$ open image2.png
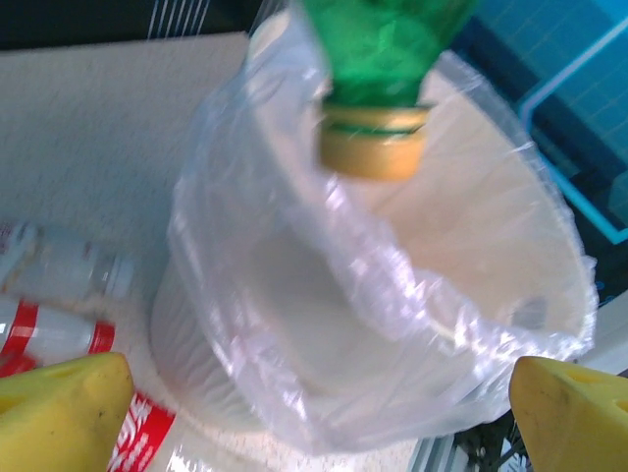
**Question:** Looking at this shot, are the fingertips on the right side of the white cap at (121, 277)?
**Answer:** yep

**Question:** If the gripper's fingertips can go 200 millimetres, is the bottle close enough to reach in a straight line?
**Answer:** nope

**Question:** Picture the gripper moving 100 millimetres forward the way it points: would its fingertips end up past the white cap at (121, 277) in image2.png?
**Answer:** nope

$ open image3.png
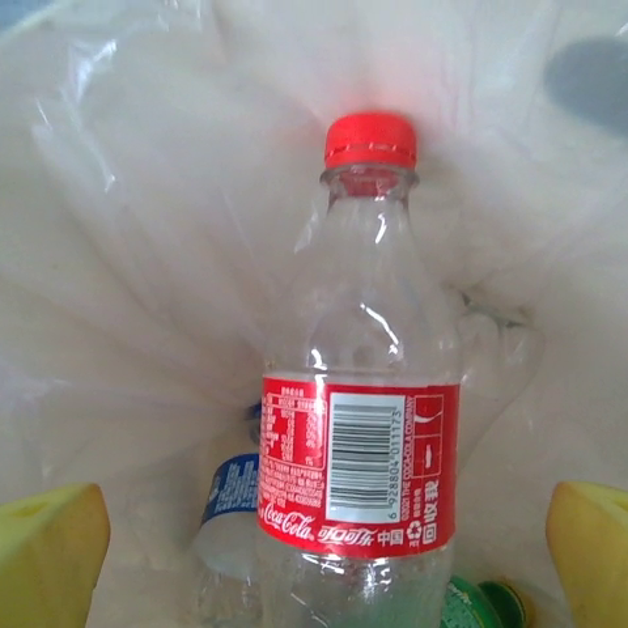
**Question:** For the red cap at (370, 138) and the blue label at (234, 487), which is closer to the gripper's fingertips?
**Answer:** red cap

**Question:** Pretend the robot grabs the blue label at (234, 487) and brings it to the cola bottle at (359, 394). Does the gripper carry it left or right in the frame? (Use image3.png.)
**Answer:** right

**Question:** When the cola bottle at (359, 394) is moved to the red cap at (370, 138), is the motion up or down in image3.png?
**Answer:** up

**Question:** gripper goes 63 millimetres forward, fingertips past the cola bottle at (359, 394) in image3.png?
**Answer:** yep

